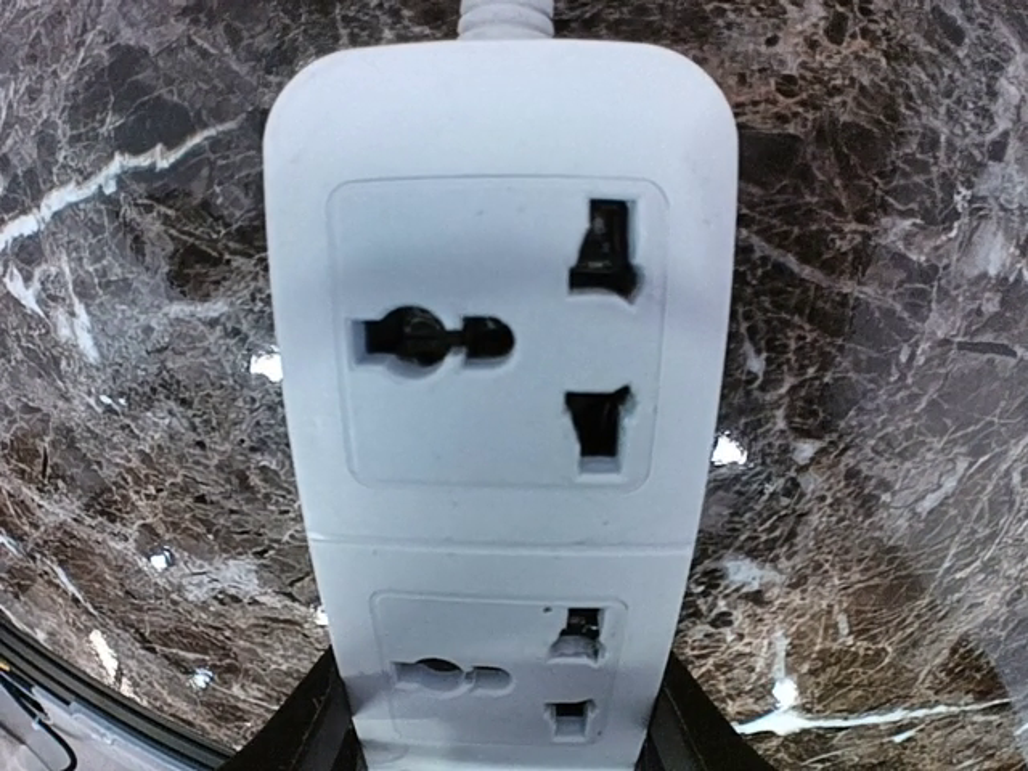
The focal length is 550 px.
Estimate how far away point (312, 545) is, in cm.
6.7
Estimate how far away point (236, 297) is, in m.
0.097
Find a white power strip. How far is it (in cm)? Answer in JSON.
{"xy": [501, 217], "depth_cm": 5.1}
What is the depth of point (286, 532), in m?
0.120
